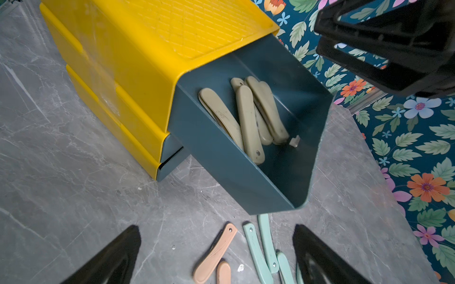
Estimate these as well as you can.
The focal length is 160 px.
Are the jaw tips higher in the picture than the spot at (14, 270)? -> yes
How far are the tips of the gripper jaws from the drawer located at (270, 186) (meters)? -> 0.045 m
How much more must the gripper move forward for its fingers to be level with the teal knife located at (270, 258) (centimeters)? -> 10.6 cm
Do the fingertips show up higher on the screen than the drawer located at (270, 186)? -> no
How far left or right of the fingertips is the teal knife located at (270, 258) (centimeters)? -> right: 9.3 cm
